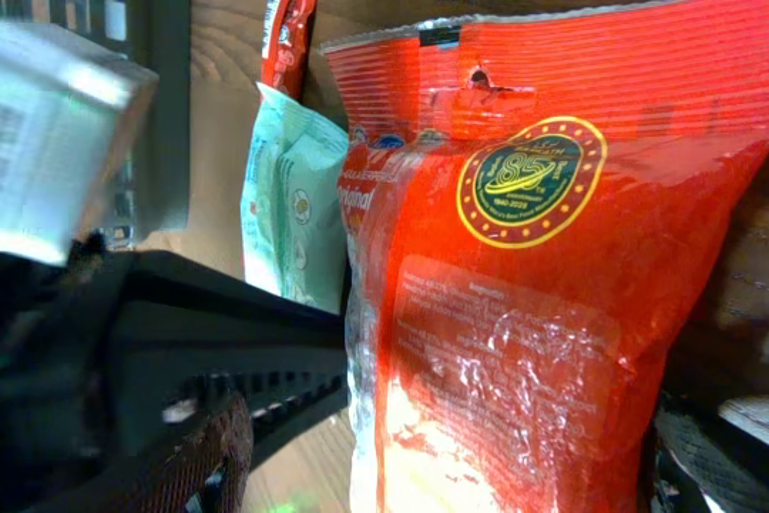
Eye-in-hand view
Distance from the fingertips to the packet near [298, 147]: 117 mm.
